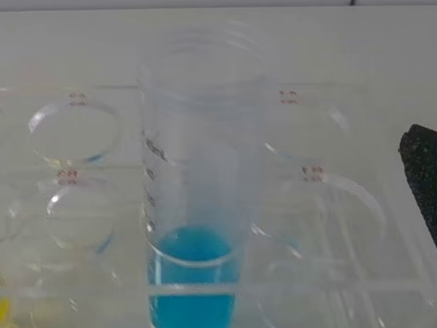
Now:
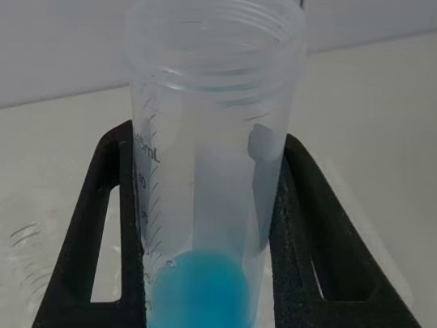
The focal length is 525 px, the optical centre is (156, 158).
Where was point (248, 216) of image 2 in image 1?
moved
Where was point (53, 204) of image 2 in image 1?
[22, 115]
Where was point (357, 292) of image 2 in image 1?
on the gripper
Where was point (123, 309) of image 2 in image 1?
on the gripper
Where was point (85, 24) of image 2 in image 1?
out of view
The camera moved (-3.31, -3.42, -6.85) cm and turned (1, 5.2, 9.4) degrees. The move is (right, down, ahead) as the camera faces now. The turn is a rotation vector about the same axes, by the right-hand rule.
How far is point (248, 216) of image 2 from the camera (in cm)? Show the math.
Match in image 1: it moved, so can't triangulate
Depth by eye ≈ 11.0 cm
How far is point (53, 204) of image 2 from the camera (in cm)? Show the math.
Match in image 1: (22, 115)
Lens distortion: small
Corrected for the turn = (22, 115) rotated by (-1, -5.2, -9.4) degrees = (-34, 150)
Parallax in x = -34 − 53 = -87 px
Pixels from centre = -34 − 156 = -190 px
Depth = (focal length × move right − pixels from centre × move ahead) / parallax = (525 × (-3.31) − (-190) × (-6.85)) / (-87) = (-1737.75 − 1301.5) / (-87) = -3039.25 / (-87) = 34.9 cm
